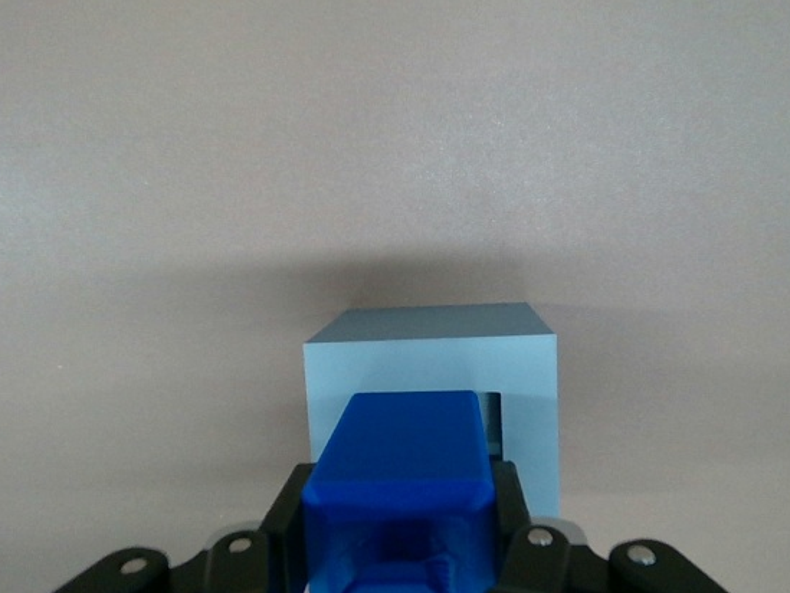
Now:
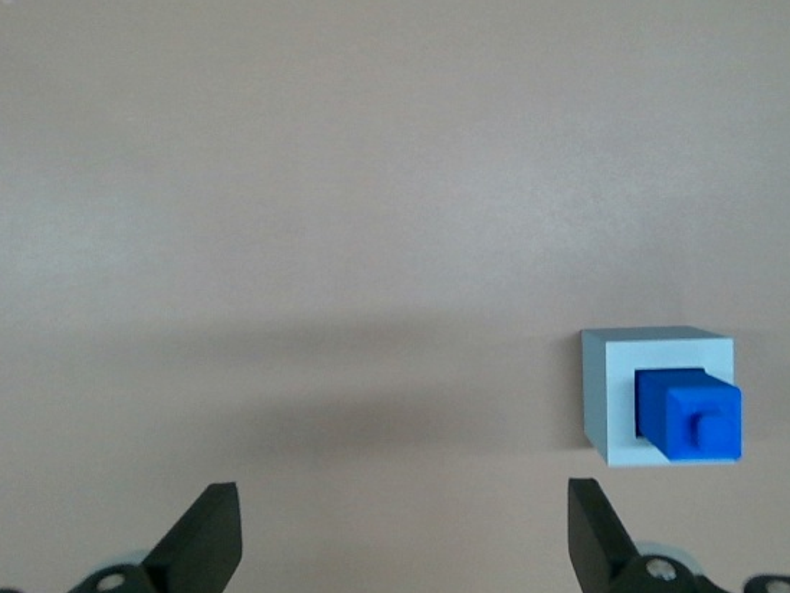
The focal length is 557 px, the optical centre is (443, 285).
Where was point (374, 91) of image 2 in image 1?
out of view
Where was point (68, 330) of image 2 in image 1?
out of view
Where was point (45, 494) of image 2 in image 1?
out of view
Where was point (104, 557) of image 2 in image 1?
out of view
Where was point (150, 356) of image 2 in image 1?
out of view
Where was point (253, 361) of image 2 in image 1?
out of view
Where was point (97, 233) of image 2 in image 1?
out of view
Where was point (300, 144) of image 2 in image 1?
out of view
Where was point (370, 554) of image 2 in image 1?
out of view
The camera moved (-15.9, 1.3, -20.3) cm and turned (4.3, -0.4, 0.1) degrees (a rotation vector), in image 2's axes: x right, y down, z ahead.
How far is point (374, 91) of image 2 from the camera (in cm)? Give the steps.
In image 1: out of view, so can't triangulate
Depth by eye ≈ 46.7 cm
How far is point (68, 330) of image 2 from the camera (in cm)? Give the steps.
In image 1: out of view, so can't triangulate
Depth by eye ≈ 48.4 cm
